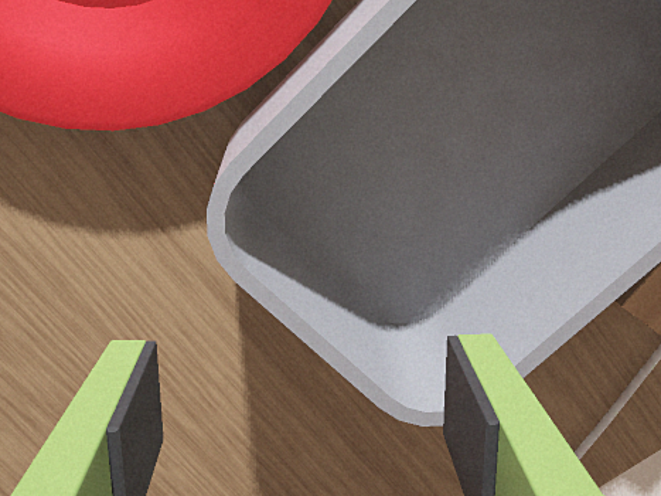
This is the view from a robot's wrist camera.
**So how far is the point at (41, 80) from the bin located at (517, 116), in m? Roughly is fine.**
0.18 m

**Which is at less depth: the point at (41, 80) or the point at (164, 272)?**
the point at (41, 80)

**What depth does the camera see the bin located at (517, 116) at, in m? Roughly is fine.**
0.28 m

